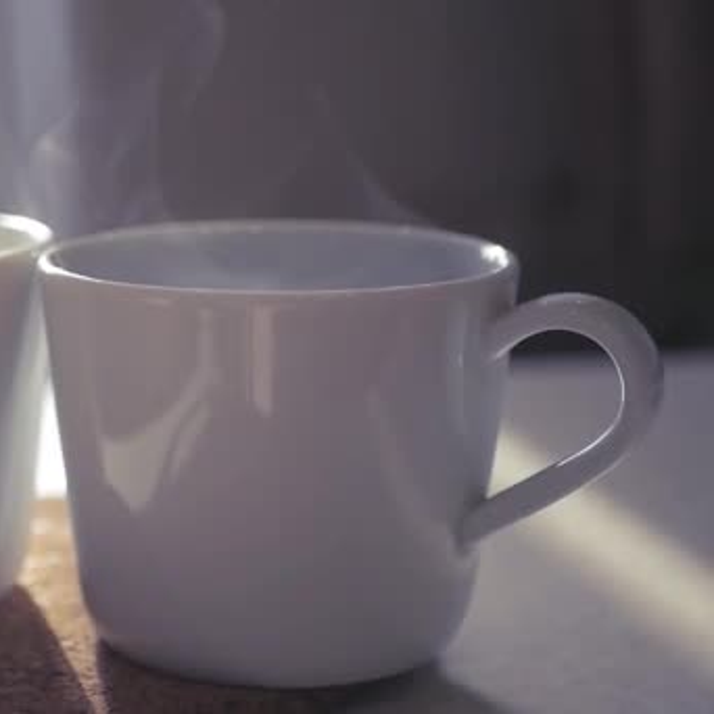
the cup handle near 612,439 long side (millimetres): 53
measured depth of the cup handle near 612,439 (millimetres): 436
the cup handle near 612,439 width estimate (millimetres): 33
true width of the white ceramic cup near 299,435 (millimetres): 89
